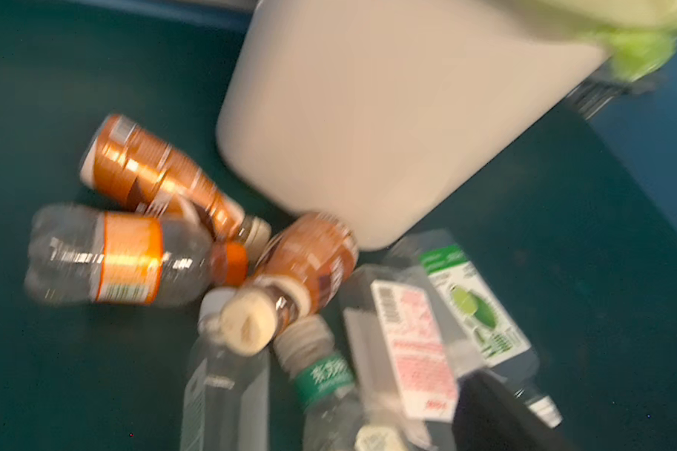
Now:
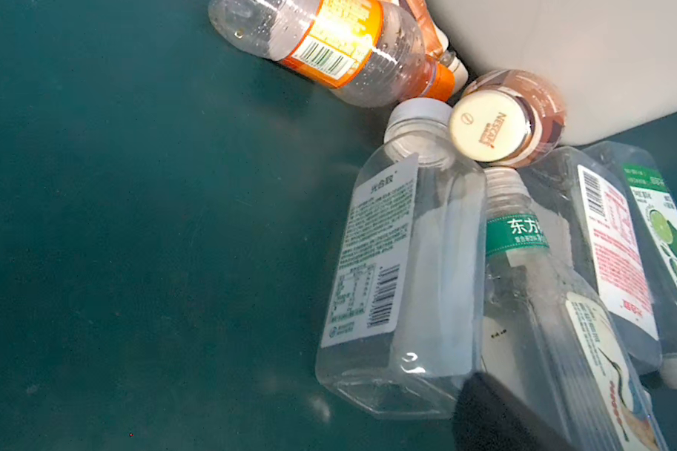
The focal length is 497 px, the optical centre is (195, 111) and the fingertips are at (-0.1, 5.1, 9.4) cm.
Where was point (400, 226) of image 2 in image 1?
[198, 439]
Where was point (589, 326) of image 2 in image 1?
out of view
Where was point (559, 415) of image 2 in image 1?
out of view
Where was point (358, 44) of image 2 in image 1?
[147, 270]
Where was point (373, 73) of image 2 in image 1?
[171, 282]
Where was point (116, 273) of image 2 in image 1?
out of view
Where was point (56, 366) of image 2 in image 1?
out of view
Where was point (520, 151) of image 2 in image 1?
[283, 329]
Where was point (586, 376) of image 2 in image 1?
out of view
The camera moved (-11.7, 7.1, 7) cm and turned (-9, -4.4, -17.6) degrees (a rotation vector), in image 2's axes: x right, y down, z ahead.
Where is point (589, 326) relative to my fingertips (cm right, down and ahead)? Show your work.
Match in image 1: out of view, so can't triangulate
Estimated depth: about 24.2 cm
Right of the camera: about 19.3 cm
Down from the camera: about 9.7 cm
From the fingertips = (right, down, depth) - fingertips = (19.3, 9.7, 24.2) - (-0.1, 5.1, 9.4) = (19.4, 4.6, 14.8) cm
Between the fingers? no
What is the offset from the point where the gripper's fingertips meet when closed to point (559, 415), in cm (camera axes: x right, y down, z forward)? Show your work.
Match in image 1: out of view, so can't triangulate
Estimated depth: about 23.1 cm
Right of the camera: about 17.0 cm
Down from the camera: about 13.1 cm
From the fingertips = (right, down, depth) - fingertips = (17.0, 13.1, 23.1) - (-0.1, 5.1, 9.4) = (17.1, 8.0, 13.7) cm
Between the fingers? no
